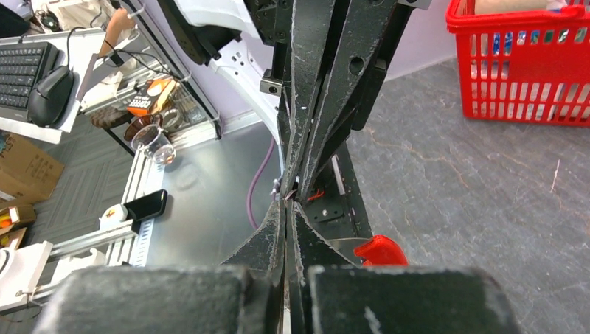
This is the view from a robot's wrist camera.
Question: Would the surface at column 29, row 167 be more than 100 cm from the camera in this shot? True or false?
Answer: True.

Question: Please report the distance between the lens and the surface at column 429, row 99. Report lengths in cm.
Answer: 71 cm or so.

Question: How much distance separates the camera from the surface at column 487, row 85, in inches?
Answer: Roughly 22 in from the viewpoint.

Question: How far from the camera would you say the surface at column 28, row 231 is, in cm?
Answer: Roughly 229 cm from the viewpoint.

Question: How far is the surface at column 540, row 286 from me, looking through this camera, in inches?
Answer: 17 in.

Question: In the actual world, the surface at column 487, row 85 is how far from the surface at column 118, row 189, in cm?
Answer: Estimated: 232 cm.

